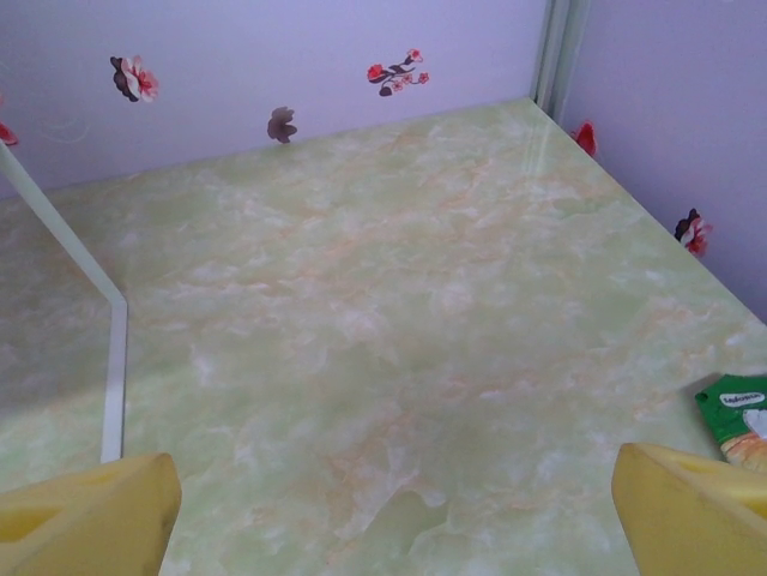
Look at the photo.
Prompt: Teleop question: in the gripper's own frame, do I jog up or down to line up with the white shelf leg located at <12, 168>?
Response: You'd move up.

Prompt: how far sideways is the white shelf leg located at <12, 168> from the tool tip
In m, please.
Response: Looks like 0.222 m left.

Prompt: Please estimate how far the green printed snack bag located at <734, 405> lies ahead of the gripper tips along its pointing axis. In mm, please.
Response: 153 mm.

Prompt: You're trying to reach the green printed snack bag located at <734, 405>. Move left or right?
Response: right

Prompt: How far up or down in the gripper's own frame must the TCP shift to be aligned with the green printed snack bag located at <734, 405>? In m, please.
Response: It's 0.107 m down.

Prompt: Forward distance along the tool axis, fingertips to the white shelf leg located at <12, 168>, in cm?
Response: Around 20.7 cm forward.

